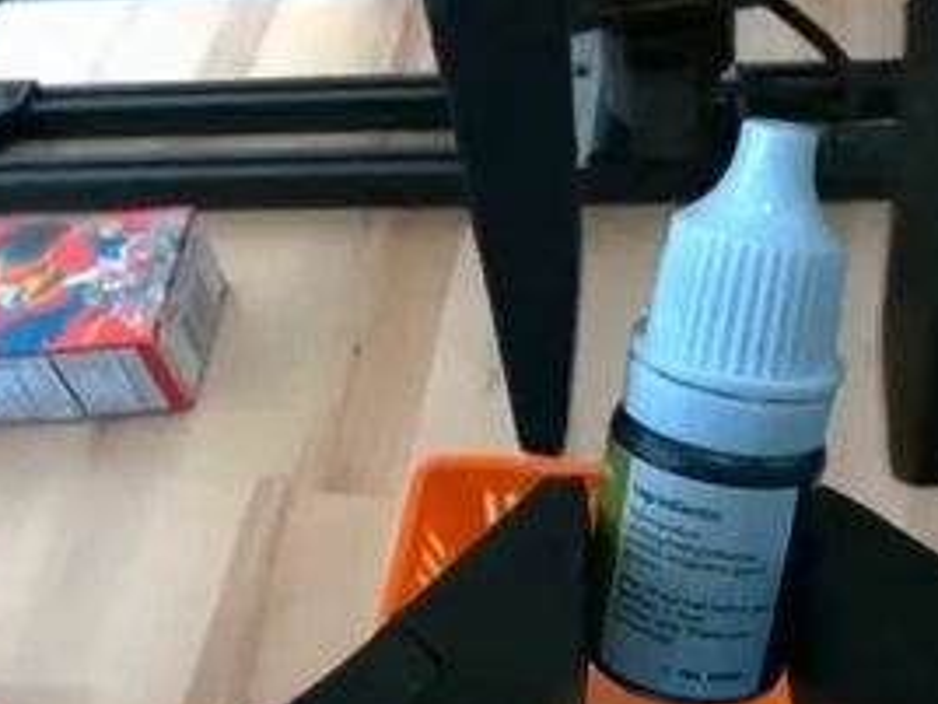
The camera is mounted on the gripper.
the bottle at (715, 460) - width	1.6 cm
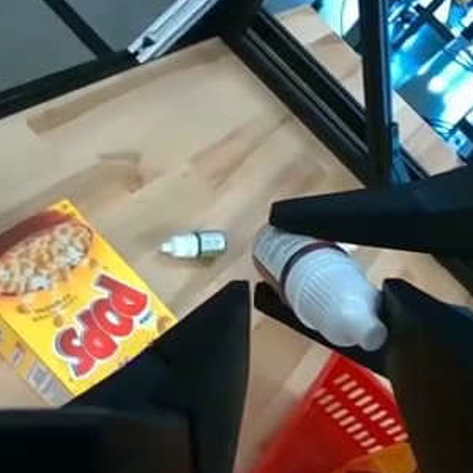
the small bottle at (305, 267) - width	1.8 cm
